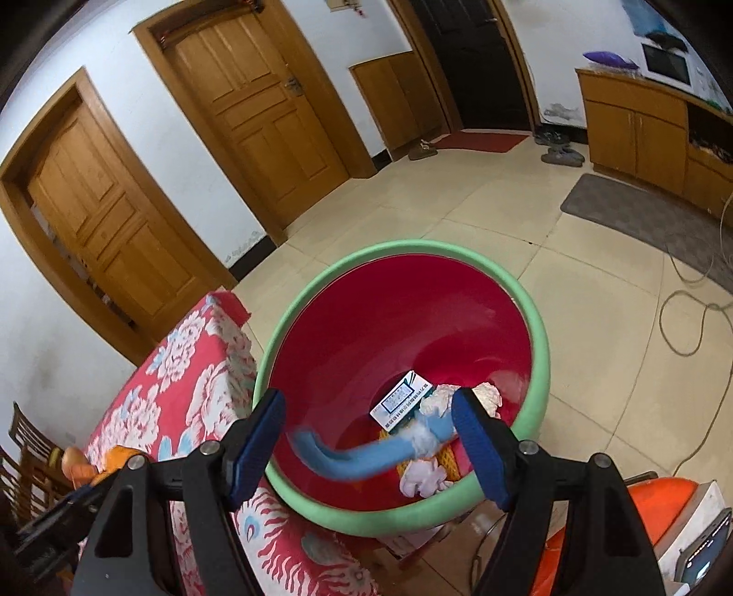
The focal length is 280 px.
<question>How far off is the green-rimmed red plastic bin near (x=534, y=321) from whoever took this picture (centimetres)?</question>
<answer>15.6 centimetres</answer>
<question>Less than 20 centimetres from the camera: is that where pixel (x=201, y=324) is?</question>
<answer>no</answer>
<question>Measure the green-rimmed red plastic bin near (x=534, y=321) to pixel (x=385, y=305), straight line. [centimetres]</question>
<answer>17.5 centimetres</answer>
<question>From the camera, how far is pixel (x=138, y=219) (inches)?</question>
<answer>52.0 inches</answer>
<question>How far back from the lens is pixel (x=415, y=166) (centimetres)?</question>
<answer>180.2 centimetres</answer>
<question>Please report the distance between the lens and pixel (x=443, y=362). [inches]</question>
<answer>14.7 inches</answer>
